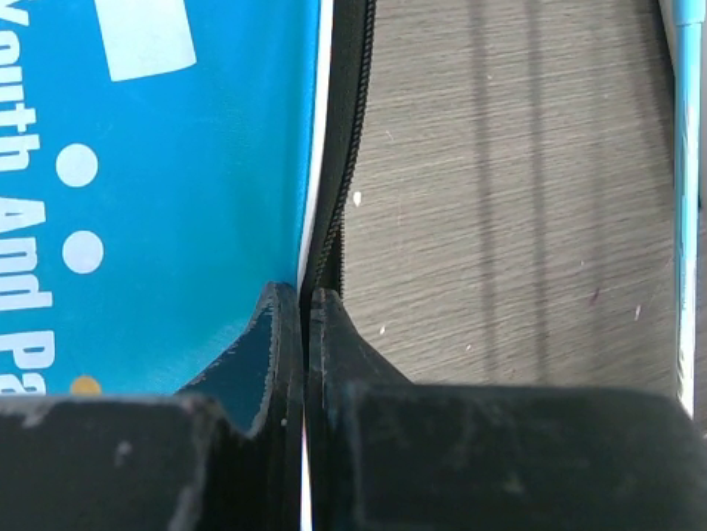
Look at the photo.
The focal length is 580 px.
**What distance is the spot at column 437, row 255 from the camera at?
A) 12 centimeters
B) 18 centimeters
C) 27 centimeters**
C) 27 centimeters

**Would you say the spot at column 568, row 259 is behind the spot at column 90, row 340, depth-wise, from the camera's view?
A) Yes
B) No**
A) Yes

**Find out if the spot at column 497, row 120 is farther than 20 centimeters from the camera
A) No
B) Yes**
B) Yes

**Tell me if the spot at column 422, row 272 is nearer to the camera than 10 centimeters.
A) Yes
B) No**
B) No

